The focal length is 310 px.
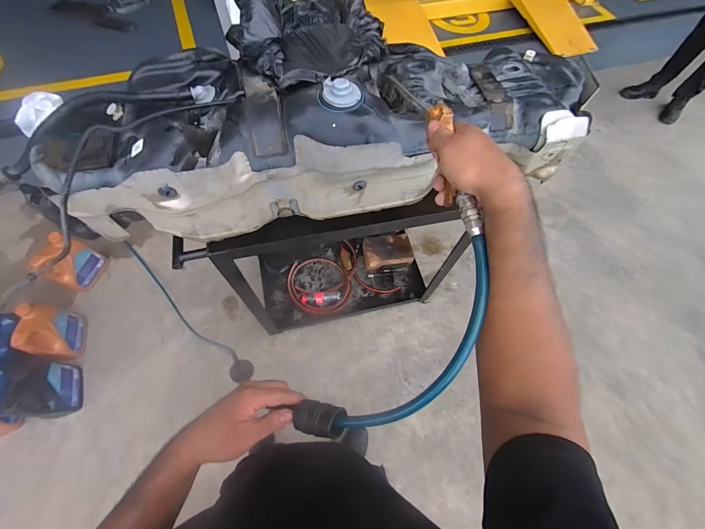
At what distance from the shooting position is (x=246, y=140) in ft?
1.904

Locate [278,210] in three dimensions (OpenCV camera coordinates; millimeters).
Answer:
(-177, -130, 732)

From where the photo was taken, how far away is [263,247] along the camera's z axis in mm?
1545

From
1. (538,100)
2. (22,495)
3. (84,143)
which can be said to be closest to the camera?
(84,143)

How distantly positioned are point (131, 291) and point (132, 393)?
20.37 inches

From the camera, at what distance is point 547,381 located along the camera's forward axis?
0.957ft

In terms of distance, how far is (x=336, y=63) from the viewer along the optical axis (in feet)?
2.109

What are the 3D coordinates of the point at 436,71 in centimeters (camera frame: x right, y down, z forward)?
(22.0, -50.3, 79.9)

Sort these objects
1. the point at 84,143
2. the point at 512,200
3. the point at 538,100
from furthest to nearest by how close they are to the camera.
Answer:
1. the point at 538,100
2. the point at 84,143
3. the point at 512,200

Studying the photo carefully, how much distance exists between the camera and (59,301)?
59.00 inches

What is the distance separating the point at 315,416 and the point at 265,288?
1.263 meters

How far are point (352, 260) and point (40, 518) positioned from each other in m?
1.699

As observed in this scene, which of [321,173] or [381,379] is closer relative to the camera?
[321,173]

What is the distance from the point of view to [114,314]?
1.582 metres

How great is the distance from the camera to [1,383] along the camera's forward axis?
1193 mm

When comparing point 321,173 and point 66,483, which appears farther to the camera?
point 66,483

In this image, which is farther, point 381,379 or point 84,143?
point 381,379

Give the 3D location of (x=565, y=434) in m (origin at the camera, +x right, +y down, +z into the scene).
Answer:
(0.197, 0.157, 0.283)

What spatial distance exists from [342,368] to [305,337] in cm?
24.0

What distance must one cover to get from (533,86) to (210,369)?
1.724m

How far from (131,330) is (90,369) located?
0.753 feet

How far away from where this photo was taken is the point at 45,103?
23.97 inches

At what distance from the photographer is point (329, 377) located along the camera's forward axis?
1.477 m
